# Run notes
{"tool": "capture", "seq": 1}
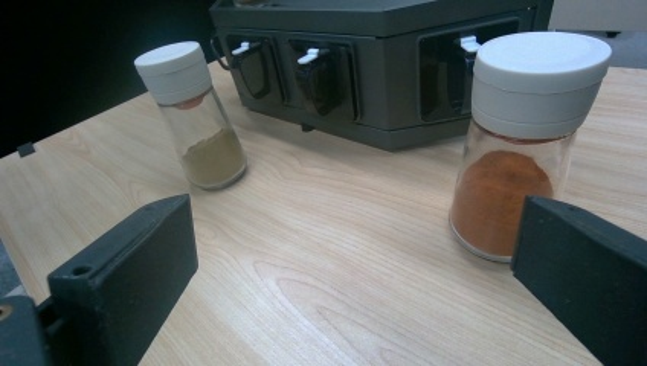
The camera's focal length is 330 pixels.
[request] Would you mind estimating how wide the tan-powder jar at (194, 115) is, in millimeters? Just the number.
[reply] 55
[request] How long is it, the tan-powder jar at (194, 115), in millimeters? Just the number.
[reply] 154
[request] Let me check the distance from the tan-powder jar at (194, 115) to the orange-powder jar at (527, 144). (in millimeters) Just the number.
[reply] 278
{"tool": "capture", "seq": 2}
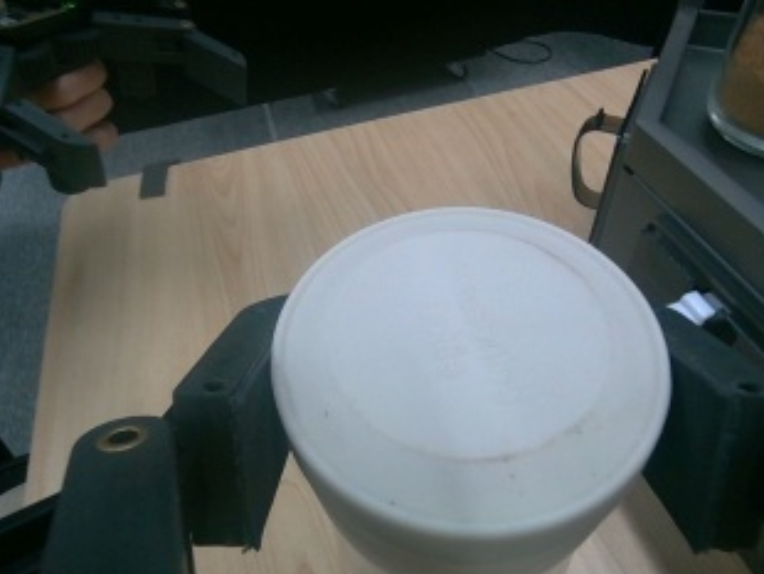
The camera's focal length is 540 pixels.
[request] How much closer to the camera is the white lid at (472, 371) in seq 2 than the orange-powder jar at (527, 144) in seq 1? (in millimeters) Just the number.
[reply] 107
